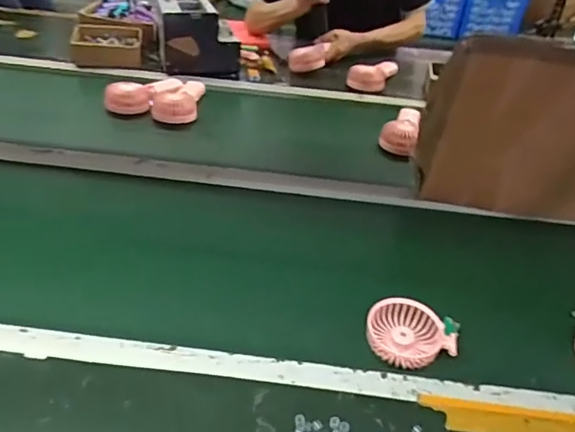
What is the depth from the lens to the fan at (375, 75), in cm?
120.6
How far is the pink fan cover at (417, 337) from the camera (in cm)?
63.4
